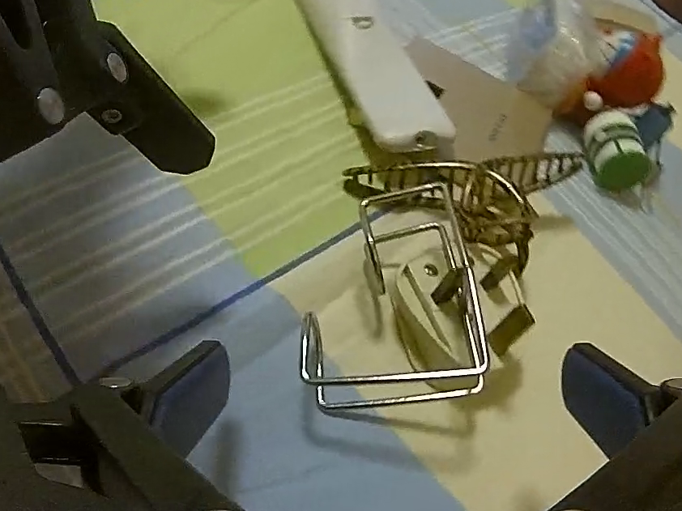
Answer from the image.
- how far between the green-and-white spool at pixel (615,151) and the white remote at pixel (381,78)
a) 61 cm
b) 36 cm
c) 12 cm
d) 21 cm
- c
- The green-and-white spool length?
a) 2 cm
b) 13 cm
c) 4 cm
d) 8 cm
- c
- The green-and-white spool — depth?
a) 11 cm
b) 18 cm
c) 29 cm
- c
